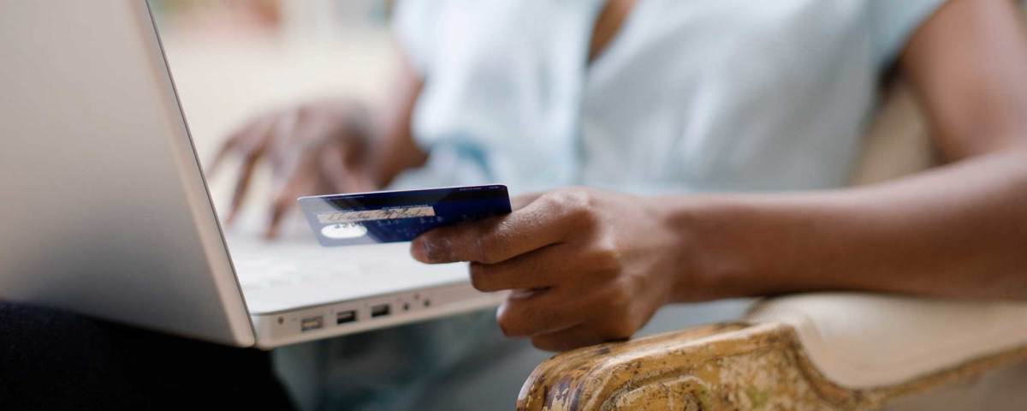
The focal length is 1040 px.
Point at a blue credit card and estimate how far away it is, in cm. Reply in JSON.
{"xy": [399, 212], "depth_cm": 41.8}
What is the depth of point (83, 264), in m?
0.481
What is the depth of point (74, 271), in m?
0.486
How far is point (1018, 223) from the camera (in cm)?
52.4
